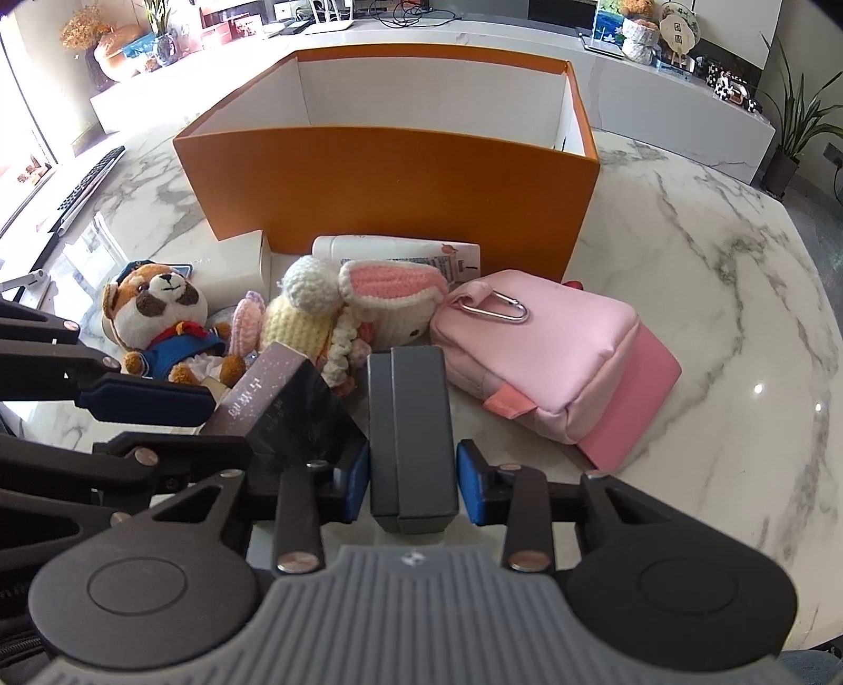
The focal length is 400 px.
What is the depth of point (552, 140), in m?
0.37
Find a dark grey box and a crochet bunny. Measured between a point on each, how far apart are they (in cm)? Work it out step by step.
Dark grey box: at (408, 421), depth ≈ 14.5 cm
Crochet bunny: at (337, 311), depth ≈ 19.9 cm
Offset across the image ≈ 6.0 cm
Depth offset = 19.9 - 14.5 = 5.4 cm
Straight-line distance = sqrt(offset across the image^2 + depth offset^2) = sqrt(6.0^2 + 5.4^2) = 8.1 cm
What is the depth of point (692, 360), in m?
0.25
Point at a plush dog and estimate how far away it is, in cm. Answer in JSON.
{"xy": [157, 315], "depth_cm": 20.1}
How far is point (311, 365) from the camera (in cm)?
15.9
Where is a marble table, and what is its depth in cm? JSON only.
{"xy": [711, 315], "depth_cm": 26.9}
